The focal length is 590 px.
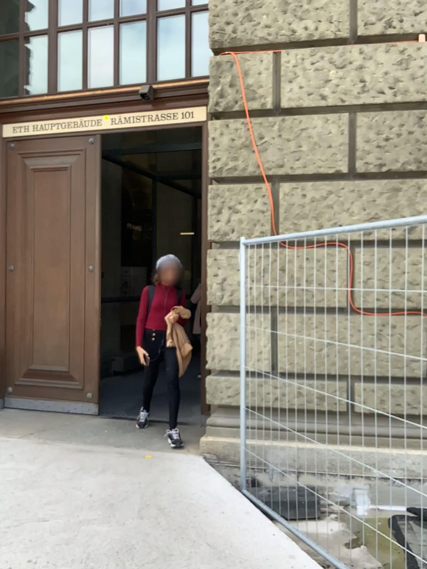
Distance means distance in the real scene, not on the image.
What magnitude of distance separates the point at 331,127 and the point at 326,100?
0.71 feet

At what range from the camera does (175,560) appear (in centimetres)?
303

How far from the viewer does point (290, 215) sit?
450 cm

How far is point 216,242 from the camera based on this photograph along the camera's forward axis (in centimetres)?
463

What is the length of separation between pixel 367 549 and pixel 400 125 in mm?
2952

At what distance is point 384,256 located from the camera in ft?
14.0

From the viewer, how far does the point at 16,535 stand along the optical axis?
329 centimetres

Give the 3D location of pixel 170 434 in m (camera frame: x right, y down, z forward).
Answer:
(-0.36, 1.26, 4.96)

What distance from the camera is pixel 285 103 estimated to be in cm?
451

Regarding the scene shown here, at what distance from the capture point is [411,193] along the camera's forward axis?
14.2 feet

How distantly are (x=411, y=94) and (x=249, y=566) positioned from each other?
11.1ft

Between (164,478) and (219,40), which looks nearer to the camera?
(164,478)

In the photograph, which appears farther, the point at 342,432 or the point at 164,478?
the point at 342,432

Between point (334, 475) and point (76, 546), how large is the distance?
2.03 m

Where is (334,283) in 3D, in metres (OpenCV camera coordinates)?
(0.91, 0.00, 4.40)

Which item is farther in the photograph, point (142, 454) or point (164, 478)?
point (142, 454)

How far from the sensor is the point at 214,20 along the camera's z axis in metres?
4.66

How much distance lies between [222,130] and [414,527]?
3181 mm

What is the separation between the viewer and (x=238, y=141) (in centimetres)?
458

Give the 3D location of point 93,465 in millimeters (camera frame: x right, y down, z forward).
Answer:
(-890, 1338, 4383)

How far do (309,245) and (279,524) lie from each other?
1999mm
